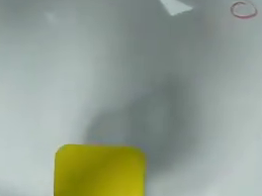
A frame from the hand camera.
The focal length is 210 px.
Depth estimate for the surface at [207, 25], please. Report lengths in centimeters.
21.1 centimeters
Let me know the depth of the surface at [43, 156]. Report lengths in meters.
0.163 meters
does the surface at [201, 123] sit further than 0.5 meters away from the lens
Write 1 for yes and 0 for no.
0
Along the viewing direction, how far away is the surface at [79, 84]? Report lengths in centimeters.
18.0 centimeters
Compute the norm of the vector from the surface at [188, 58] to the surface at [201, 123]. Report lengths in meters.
0.063 meters
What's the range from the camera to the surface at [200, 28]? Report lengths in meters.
0.208 meters
